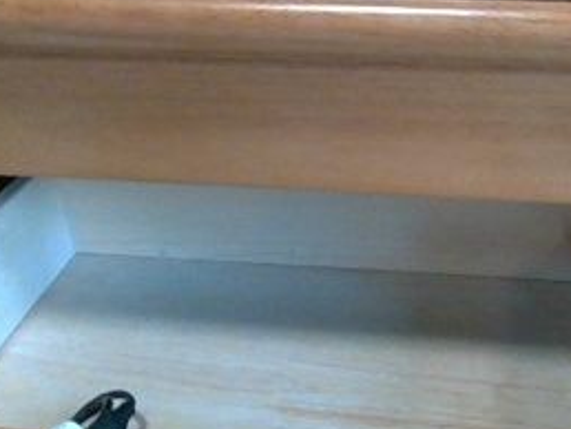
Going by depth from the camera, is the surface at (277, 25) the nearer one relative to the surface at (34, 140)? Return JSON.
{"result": true}
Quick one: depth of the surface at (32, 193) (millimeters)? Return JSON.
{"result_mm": 512}
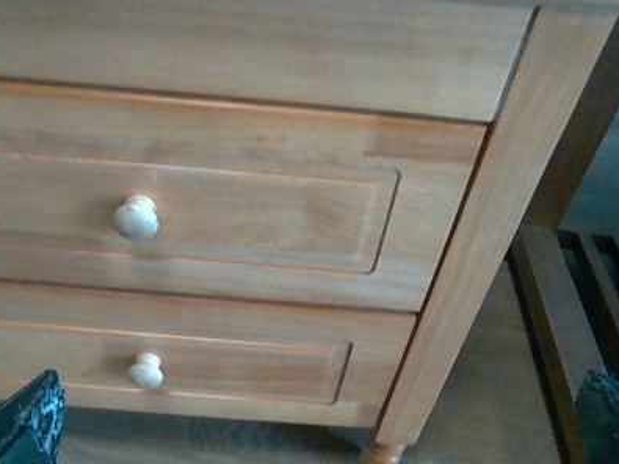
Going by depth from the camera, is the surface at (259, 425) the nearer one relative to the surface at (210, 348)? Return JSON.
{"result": false}
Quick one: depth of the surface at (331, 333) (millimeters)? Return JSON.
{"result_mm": 440}
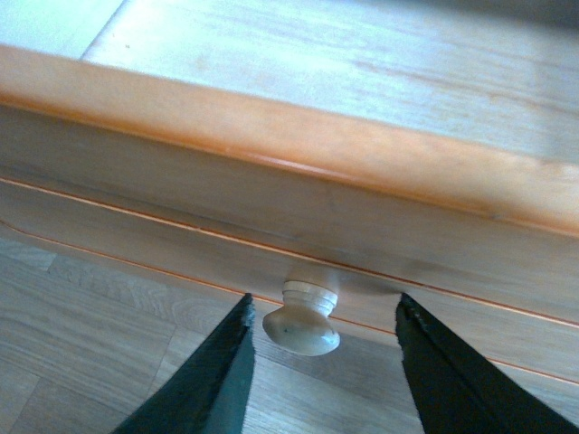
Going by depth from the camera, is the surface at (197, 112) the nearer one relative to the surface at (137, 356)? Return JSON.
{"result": true}
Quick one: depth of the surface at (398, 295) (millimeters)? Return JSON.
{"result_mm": 101}
